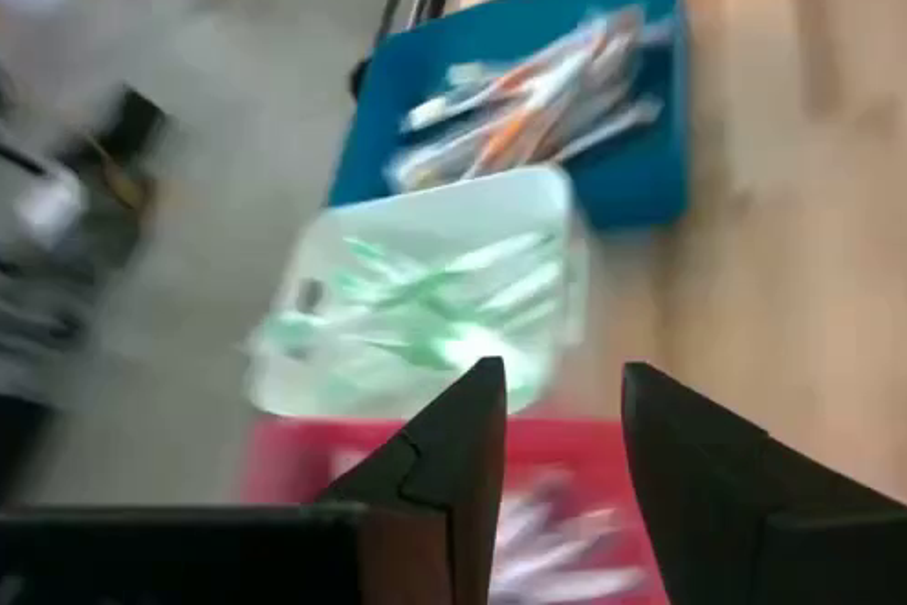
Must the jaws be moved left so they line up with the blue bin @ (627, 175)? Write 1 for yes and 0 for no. 0
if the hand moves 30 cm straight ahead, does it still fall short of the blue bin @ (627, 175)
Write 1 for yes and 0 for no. 0
